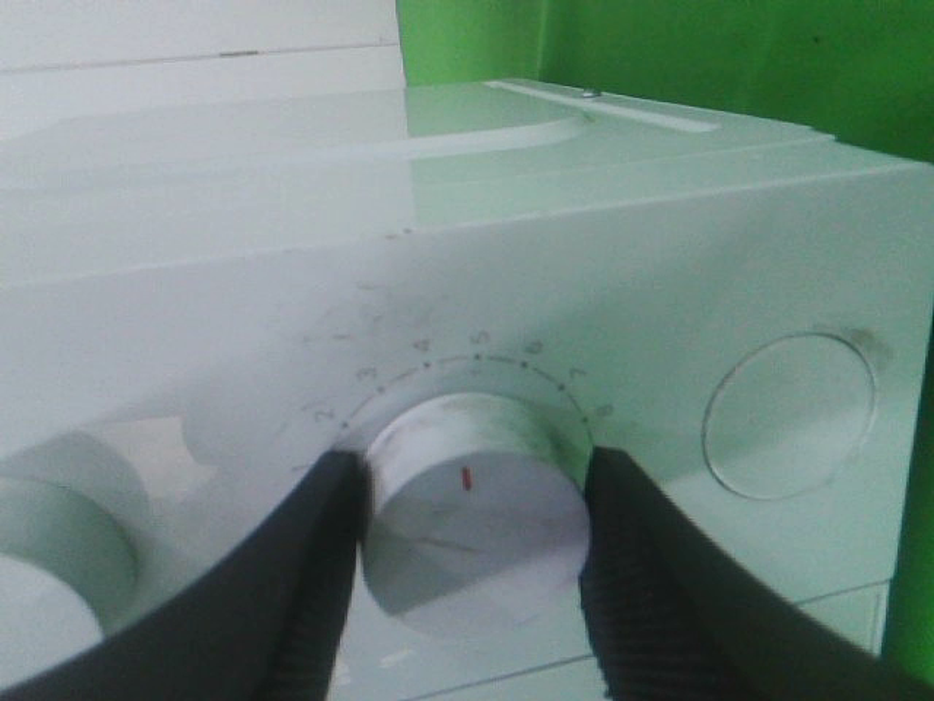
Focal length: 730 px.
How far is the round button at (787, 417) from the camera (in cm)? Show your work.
True size: about 3.2 cm
Edges: (722, 483), (855, 350)
Size in the image = sqrt((855 - 722)^2 + (483 - 350)^2) = 188 px
Depth = focal length * true size / size in the image = 730 * 3.2 / 188 = 12.4 cm
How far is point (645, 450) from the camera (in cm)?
12.4
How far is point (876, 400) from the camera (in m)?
0.129
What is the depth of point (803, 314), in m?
0.121
